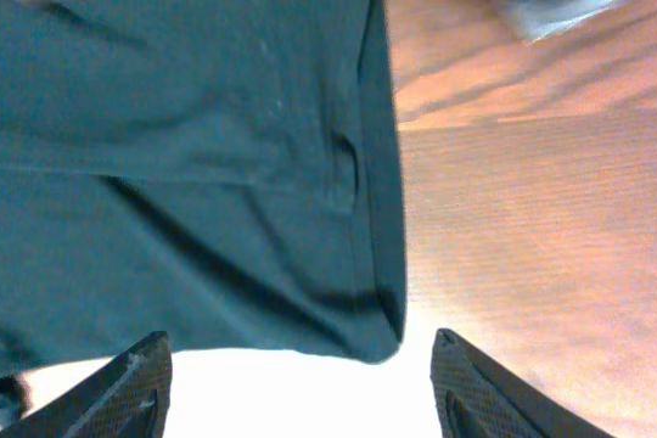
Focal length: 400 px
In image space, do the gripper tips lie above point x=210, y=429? Yes.
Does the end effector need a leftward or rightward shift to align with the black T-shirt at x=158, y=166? Left.
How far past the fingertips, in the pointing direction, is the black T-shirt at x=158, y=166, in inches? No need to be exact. 9 inches forward.
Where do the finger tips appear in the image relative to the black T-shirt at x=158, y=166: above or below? Below.
